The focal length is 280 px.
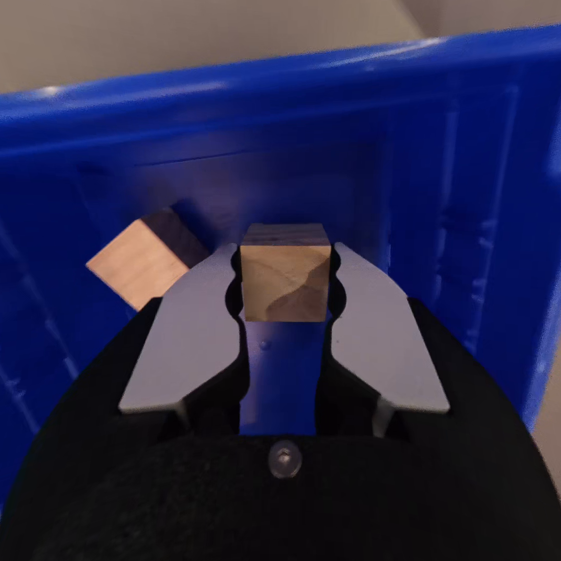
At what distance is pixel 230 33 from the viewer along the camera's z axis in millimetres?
133

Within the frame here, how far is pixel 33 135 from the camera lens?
7.4cm

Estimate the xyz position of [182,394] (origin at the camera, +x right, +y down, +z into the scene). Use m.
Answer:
(-0.022, 0.026, 0.065)

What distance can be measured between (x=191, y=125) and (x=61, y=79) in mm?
123

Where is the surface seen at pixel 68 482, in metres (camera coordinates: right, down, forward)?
(-0.038, 0.036, 0.053)

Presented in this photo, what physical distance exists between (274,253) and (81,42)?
146 millimetres

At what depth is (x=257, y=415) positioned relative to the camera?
240mm

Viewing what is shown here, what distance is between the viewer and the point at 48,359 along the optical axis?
14.3 cm

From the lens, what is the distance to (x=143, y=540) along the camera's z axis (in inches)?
1.69

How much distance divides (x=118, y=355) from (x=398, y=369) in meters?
0.072

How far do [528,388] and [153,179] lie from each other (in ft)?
0.645

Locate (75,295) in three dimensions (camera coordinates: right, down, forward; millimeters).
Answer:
(-114, 8, 159)

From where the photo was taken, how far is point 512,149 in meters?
0.080

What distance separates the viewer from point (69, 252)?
6.14 inches

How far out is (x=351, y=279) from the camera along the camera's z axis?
10.0 centimetres

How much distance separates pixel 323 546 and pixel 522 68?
10.3 centimetres

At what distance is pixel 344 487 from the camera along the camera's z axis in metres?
0.047

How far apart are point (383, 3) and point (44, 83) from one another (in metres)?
0.177
